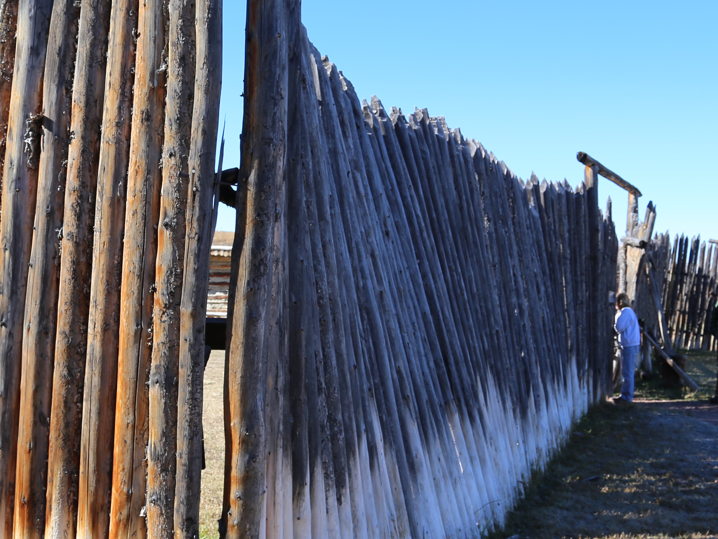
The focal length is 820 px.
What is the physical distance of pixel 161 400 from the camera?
114 inches

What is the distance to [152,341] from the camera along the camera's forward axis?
2968 mm

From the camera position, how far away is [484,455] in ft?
18.3

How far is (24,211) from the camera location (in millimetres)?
3229

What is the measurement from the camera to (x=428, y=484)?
4464mm

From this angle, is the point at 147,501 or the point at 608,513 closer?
the point at 147,501

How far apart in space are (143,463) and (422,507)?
190 centimetres

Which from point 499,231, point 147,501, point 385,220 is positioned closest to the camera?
point 147,501

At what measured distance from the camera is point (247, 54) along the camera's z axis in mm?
3114

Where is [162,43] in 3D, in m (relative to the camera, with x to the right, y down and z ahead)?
(-0.74, -0.84, 3.05)

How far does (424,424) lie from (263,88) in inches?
88.7

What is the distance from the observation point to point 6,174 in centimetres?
325

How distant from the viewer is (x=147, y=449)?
9.51 ft

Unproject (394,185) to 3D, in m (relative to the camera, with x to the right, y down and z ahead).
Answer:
(0.20, -0.49, 4.85)

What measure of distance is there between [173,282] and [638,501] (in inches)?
199

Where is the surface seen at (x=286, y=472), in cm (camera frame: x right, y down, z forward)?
(-28, 78, 313)

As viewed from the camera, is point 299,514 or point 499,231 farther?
point 499,231

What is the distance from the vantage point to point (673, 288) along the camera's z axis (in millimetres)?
18001

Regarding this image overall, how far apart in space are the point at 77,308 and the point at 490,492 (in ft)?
11.3

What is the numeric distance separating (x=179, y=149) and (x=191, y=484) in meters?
1.21

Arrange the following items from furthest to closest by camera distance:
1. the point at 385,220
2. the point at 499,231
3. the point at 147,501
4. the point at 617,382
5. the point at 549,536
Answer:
the point at 617,382, the point at 499,231, the point at 549,536, the point at 385,220, the point at 147,501

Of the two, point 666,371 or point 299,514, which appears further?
point 666,371

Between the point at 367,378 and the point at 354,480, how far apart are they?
0.50 m
